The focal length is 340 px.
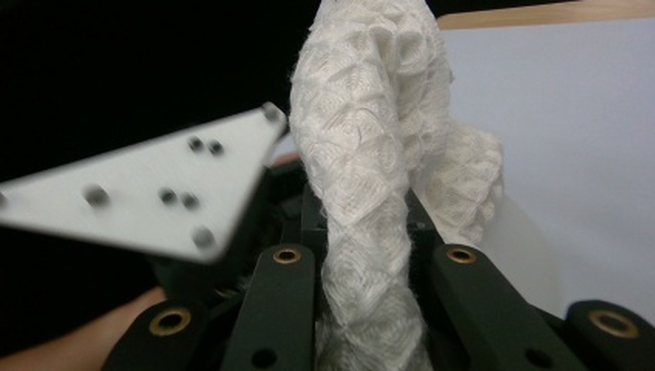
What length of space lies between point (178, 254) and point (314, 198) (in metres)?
0.042

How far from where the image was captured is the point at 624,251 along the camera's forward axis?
0.660ft

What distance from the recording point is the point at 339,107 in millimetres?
79

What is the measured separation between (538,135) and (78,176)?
326 millimetres

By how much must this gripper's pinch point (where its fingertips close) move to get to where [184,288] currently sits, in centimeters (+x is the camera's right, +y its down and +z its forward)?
(-6.6, 3.5, 2.1)

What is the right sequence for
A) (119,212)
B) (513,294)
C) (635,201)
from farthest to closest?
(635,201) → (119,212) → (513,294)

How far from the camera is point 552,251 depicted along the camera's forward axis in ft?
0.726

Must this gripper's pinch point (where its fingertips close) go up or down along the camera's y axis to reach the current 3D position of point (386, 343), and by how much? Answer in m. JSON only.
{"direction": "down", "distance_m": 0.026}

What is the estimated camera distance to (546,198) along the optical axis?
9.80 inches

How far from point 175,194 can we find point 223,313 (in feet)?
0.165

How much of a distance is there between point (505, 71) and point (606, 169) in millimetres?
179

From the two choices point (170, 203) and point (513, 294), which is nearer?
point (513, 294)

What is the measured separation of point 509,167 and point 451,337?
25.8 centimetres

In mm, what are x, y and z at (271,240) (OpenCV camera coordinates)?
(-25, 25, 154)

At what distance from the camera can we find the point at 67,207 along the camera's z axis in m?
0.096

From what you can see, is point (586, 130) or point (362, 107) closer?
point (362, 107)

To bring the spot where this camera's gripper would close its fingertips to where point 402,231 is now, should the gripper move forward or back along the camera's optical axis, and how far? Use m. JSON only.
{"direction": "back", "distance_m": 0.037}

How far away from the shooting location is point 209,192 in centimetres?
10.4

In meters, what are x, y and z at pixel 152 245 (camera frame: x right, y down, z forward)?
(-0.049, 0.017, 0.095)

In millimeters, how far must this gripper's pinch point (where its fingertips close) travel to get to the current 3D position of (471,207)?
69

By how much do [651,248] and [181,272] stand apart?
0.839 ft

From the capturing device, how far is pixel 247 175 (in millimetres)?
108

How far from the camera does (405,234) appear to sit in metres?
0.076

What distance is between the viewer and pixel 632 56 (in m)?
0.304

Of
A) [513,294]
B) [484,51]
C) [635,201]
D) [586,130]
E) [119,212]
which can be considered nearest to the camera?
[513,294]

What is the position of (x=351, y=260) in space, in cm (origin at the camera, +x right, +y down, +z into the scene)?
(0.5, 1.6, 7.2)

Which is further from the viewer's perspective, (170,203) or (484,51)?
(484,51)
